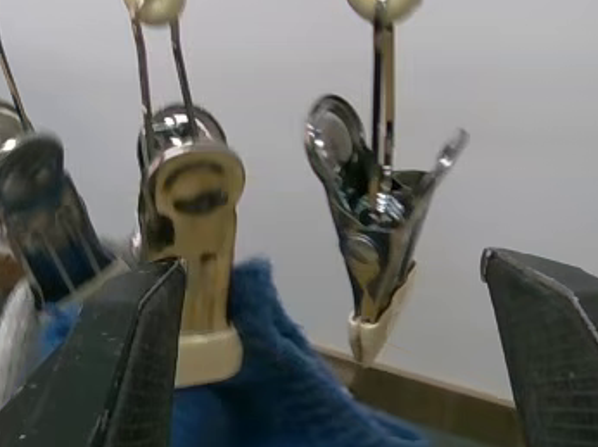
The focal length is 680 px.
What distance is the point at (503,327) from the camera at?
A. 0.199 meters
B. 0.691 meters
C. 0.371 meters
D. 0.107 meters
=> D.
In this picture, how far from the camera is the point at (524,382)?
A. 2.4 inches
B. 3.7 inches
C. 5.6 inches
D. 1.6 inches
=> B.
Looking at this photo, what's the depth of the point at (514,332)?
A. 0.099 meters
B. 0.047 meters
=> A.
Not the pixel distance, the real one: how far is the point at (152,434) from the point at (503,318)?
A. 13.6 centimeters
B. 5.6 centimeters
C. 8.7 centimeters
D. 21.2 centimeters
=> B.
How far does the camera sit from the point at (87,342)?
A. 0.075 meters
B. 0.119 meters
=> A.
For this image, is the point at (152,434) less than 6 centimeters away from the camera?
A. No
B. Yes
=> A.
